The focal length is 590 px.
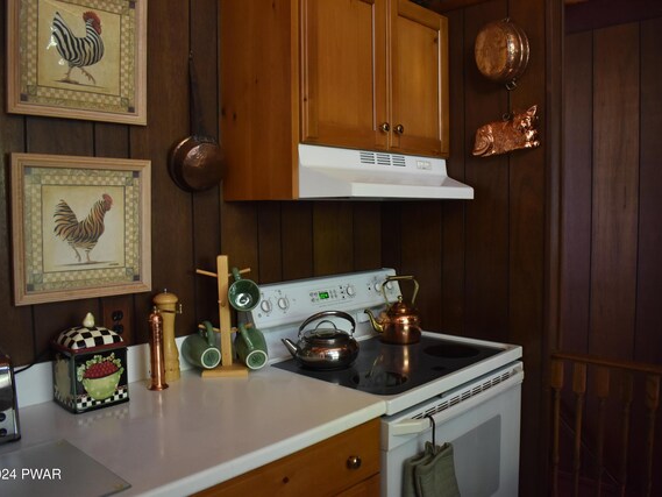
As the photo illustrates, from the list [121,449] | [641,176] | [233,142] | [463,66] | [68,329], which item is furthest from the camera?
[641,176]

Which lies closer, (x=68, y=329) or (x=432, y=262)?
(x=68, y=329)

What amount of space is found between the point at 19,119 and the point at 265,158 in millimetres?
648

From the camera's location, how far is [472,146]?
2250mm

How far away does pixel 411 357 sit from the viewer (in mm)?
1995

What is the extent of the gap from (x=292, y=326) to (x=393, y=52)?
0.99 metres

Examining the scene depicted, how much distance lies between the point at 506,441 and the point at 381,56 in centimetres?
137

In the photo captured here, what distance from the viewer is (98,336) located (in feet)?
4.94

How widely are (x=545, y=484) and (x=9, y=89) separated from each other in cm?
209

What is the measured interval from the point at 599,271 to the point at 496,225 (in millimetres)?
942

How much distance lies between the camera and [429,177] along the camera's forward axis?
219 centimetres

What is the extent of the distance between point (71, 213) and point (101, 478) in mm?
750

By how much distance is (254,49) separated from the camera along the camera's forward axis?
5.89 ft

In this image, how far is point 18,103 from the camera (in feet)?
4.82

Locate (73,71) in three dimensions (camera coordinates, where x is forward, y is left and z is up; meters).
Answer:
(1.57, 0.67, 0.46)

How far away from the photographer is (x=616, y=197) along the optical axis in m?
2.75

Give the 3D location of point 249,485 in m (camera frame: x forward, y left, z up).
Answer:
(1.21, 0.17, -0.48)

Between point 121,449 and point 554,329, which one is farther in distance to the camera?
point 554,329

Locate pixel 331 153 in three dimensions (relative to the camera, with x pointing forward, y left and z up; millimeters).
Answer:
(1808, 0, 291)

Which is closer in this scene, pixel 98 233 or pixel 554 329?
pixel 98 233

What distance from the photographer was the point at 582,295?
2890mm

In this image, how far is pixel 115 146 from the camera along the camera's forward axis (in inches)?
65.6

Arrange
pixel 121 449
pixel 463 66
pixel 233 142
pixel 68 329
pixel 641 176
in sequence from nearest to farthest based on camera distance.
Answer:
pixel 121 449 < pixel 68 329 < pixel 233 142 < pixel 463 66 < pixel 641 176
